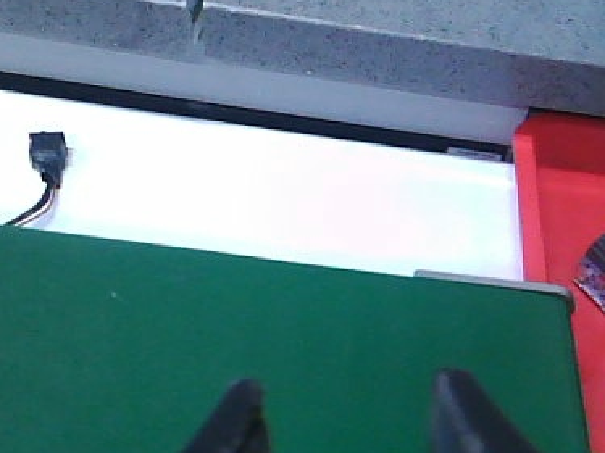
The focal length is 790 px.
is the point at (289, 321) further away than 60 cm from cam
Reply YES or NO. NO
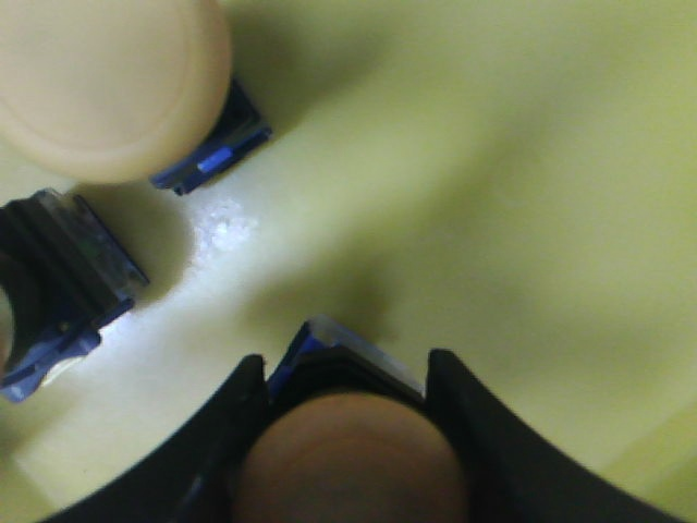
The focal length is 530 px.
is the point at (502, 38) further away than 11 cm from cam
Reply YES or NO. YES
